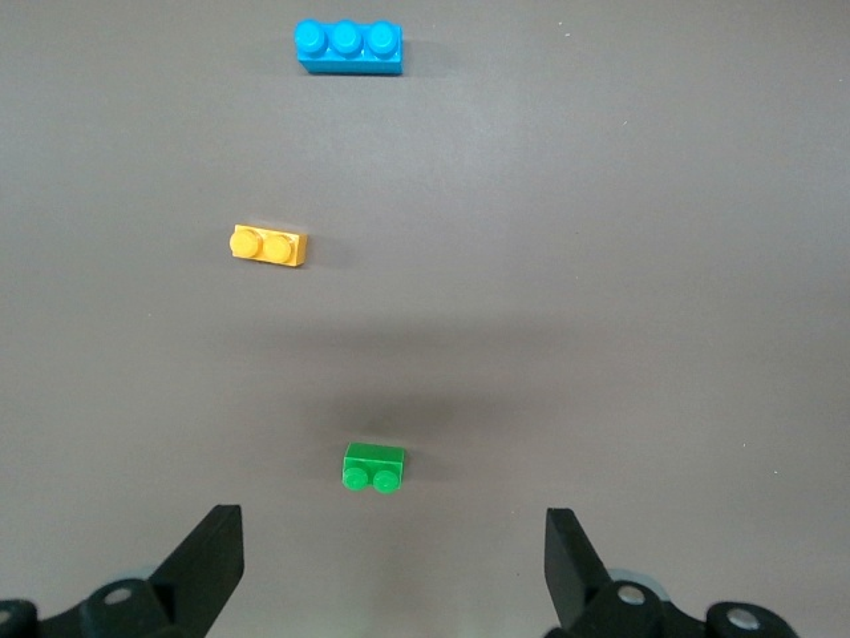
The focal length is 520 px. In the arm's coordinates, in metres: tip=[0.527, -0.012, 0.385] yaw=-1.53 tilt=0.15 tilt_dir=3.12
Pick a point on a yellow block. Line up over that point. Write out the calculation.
Yellow block: pixel (260, 245)
Going straight down, the gripper lands at: (422, 296)
Gap right in the image: about -0.154 m
Gap up in the image: about 0.060 m
Image right, in the arm's axes = (cos(yaw), sin(yaw)) = (cos(-1.53), sin(-1.53)) = (0.041, -0.999)
Image up, in the arm's axes = (-sin(yaw), cos(yaw)) = (0.999, 0.041)
Move = gap right * image right + gap up * image up = -0.154 * (0.041, -0.999) + 0.060 * (0.999, 0.041) = (0.054, 0.156) m
Goal = tip + move = (0.527, -0.012) + (0.054, 0.156) = (0.581, 0.144) m
Length of the move = sqrt(0.054^2 + 0.156^2) = 0.165 m
Lined up before the move (within 0.02 m)? 0.165 >= 0.02, so no
